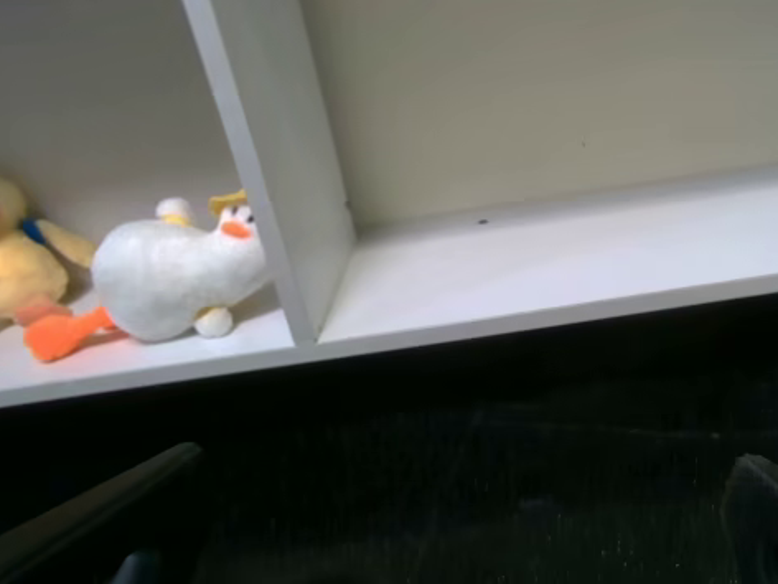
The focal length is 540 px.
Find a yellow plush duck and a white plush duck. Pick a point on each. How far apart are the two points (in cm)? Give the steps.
Yellow plush duck: pixel (0, 263), depth ≈ 39.0 cm
White plush duck: pixel (177, 271), depth ≈ 33.5 cm
Gap in the image plane ≈ 16.0 cm
Depth gap = 39.0 - 33.5 = 5.5 cm
Distance = √(gap in the image plane² + depth gap²) = √(16.0² + 5.5²) = 16.9 cm
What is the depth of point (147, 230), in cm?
34.3
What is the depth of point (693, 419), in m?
0.337
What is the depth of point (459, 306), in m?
0.333
